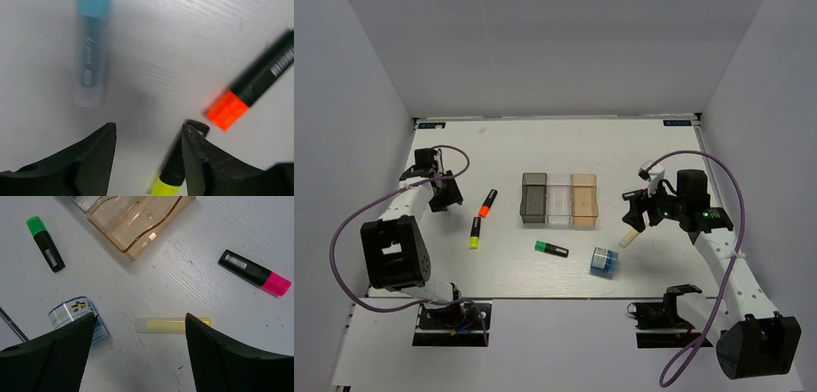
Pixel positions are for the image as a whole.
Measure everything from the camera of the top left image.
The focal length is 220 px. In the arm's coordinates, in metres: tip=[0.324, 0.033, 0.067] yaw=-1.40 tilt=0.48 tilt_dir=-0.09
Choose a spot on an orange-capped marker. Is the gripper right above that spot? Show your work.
Orange-capped marker: at (259, 79)
Going straight down, the gripper lands at: (142, 96)
Offset right in the image: about 0.100 m
Offset up in the image: about 0.017 m
Image right, in the arm's axes = (cos(yaw), sin(yaw)) = (cos(-1.40), sin(-1.40)) = (0.170, -0.985)
Image up, in the arm's axes = (-sin(yaw), cos(yaw)) = (0.985, 0.170)
Move = offset right * image right + offset up * image up = 0.100 * (0.170, -0.985) + 0.017 * (0.985, 0.170) = (0.034, -0.096) m
New position = tip + move = (0.324, 0.033) + (0.034, -0.096) = (0.358, -0.063) m
Length of the move = sqrt(0.034^2 + (-0.096)^2) = 0.102 m
Lined up (within 0.02 m)? 0.102 >= 0.02, so no
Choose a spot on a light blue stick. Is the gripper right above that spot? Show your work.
Light blue stick: at (93, 33)
Going straight down, the gripper lands at: (142, 96)
Offset right in the image: about -0.037 m
Offset up in the image: about 0.056 m
Image right, in the arm's axes = (cos(yaw), sin(yaw)) = (cos(-1.40), sin(-1.40)) = (0.170, -0.985)
Image up, in the arm's axes = (-sin(yaw), cos(yaw)) = (0.985, 0.170)
Move = offset right * image right + offset up * image up = -0.037 * (0.170, -0.985) + 0.056 * (0.985, 0.170) = (0.049, 0.046) m
New position = tip + move = (0.324, 0.033) + (0.049, 0.046) = (0.373, 0.079) m
Length of the move = sqrt(0.049^2 + 0.046^2) = 0.067 m
Lined up (within 0.02 m)? 0.067 >= 0.02, so no
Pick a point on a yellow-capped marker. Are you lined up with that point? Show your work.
Yellow-capped marker: at (169, 183)
Going straight down, the gripper lands at: (142, 96)
Offset right in the image: about 0.024 m
Offset up in the image: about -0.094 m
Image right, in the arm's axes = (cos(yaw), sin(yaw)) = (cos(-1.40), sin(-1.40)) = (0.170, -0.985)
Image up, in the arm's axes = (-sin(yaw), cos(yaw)) = (0.985, 0.170)
Move = offset right * image right + offset up * image up = 0.024 * (0.170, -0.985) + (-0.094) * (0.985, 0.170) = (-0.089, -0.040) m
New position = tip + move = (0.324, 0.033) + (-0.089, -0.040) = (0.235, -0.007) m
Length of the move = sqrt((-0.089)^2 + (-0.040)^2) = 0.098 m
Lined up (within 0.02 m)? 0.098 >= 0.02, so no
